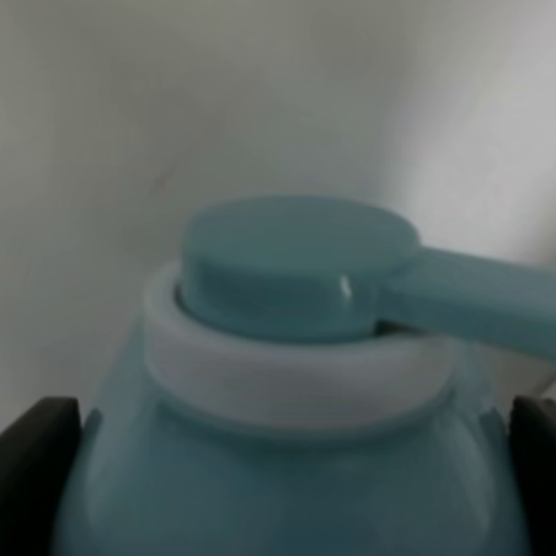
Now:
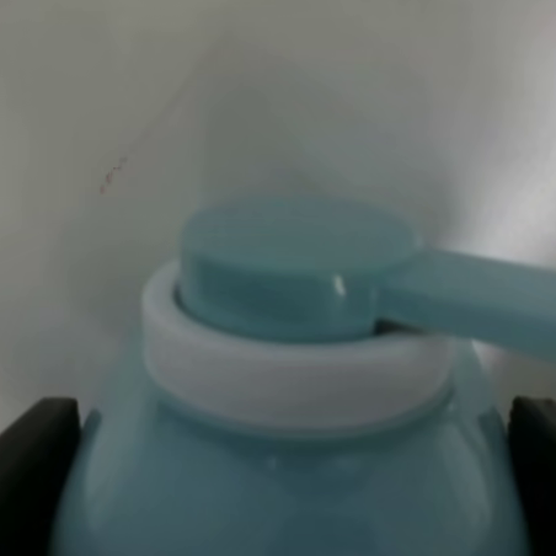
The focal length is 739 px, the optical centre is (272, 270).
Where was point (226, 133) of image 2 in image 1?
[263, 148]
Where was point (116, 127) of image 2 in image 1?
[172, 142]
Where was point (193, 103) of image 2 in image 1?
[237, 124]
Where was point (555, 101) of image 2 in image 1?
[531, 126]
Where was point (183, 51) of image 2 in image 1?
[231, 81]
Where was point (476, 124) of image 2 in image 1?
[468, 144]
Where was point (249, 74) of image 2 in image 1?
[283, 100]
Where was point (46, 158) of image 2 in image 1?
[111, 167]
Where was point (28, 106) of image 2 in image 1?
[100, 124]
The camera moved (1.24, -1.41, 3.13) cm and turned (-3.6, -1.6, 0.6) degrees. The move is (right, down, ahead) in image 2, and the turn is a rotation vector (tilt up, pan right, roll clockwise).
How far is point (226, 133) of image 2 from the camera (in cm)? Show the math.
Same point in image 1: (263, 148)
Lens distortion: small
Without the rotation = (263, 148) rotated by (3.6, 1.6, -0.6) degrees = (282, 100)
Disparity in x = 282 - 226 = 56 px
Pixels from centre = 282 - 272 = 10 px
Depth = (focal length × move right - pixels from centre × move ahead) / disparity = (739 × 1.24 - 10 × 3.13) / 56 = (916.36 - 31.3) / 56 = 885.06 / 56 = 15.8 cm
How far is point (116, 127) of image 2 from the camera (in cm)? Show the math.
Same point in image 1: (172, 142)
Lens distortion: small
Without the rotation = (172, 142) rotated by (3.6, 1.6, -0.6) degrees = (190, 95)
Disparity in x = 190 - 116 = 74 px
Pixels from centre = 190 - 272 = -82 px
Depth = (focal length × move right - pixels from centre × move ahead) / disparity = (739 × 1.24 - (-82) × 3.13) / 74 = (916.36 - (-256.66)) / 74 = 1173.02 / 74 = 15.9 cm
